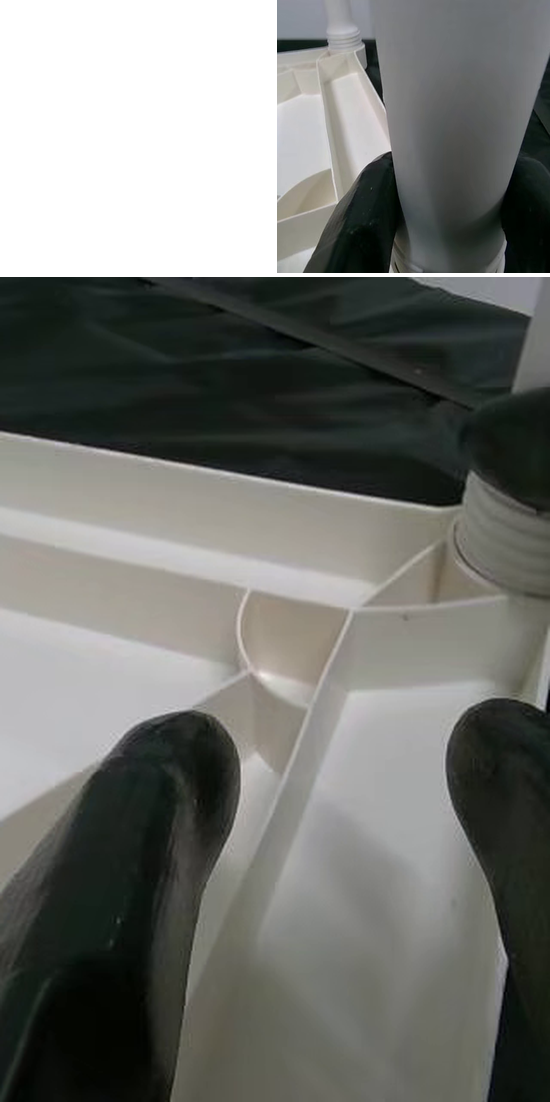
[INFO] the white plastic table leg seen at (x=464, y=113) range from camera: 5cm
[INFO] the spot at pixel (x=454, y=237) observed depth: 7cm
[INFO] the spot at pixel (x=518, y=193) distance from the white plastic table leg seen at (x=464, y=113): 3cm
